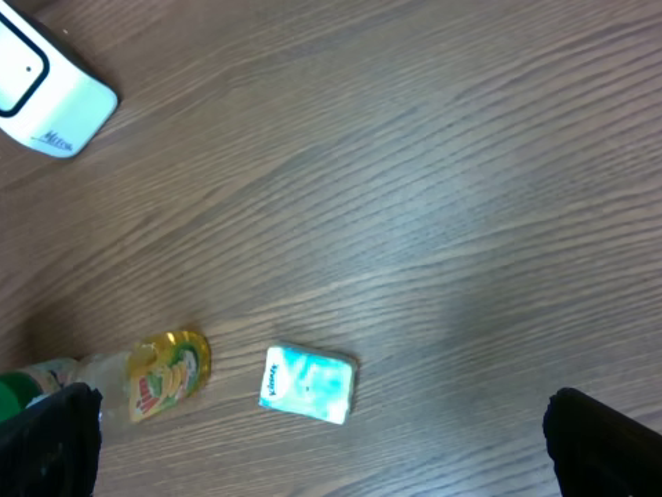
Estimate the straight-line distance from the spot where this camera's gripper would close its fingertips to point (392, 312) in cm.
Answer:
29.0

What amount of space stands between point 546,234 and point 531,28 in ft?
0.548

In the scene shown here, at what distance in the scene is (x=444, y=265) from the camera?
0.370 metres

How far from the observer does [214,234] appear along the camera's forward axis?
1.374ft

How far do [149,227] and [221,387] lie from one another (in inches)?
6.62

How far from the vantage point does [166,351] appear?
36.4 cm

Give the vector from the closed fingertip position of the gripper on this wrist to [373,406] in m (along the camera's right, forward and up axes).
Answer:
(0.036, 0.287, -0.100)

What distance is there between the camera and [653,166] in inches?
13.20

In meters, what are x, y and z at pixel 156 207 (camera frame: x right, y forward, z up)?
(-0.169, 0.434, 0.039)

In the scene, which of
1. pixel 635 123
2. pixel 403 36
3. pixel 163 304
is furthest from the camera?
pixel 163 304

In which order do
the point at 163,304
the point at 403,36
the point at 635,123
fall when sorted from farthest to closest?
the point at 163,304 > the point at 403,36 > the point at 635,123

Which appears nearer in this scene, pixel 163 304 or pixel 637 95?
pixel 637 95

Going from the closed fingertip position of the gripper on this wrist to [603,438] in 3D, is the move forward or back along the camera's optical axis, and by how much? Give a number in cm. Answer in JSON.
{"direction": "back", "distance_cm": 1.8}

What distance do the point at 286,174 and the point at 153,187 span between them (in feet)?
0.445

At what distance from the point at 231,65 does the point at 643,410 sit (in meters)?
0.450

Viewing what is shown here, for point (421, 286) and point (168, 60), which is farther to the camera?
point (168, 60)

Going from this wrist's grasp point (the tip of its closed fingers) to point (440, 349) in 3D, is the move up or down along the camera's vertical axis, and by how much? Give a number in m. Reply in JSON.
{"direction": "down", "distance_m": 0.049}

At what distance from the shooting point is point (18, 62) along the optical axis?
1.272 feet

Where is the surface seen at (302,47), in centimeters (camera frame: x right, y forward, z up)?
(-2.5, 40.2, 18.1)

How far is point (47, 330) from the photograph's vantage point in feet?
1.512

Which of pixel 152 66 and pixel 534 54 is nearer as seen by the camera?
pixel 534 54

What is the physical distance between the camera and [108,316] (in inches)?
17.48

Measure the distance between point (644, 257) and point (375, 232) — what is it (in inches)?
8.14

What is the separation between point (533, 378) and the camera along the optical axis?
1.154ft

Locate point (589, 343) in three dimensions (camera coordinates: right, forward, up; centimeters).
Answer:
(20.0, 34.3, -7.3)

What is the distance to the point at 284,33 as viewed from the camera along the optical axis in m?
0.406

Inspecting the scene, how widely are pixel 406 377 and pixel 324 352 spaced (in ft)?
0.237
